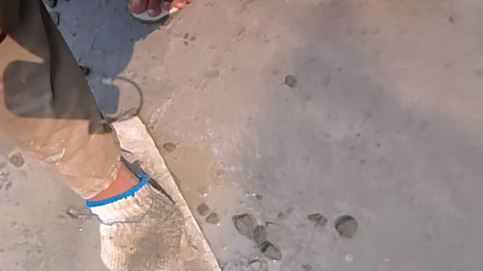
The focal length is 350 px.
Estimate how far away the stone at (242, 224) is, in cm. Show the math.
Edges: (247, 213), (247, 237)
Real size ~ 3.4 cm
Size in pixels = 237 - 213 = 24 px
Depth = focal length * real size / size in pixels = 350 * 3.4 / 24 = 49.6 cm
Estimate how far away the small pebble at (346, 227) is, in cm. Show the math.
Edges: (334, 226), (358, 226)
Real size ~ 3.3 cm
Size in pixels = 358 - 334 = 24 px
Depth = focal length * real size / size in pixels = 350 * 3.3 / 24 = 48.1 cm
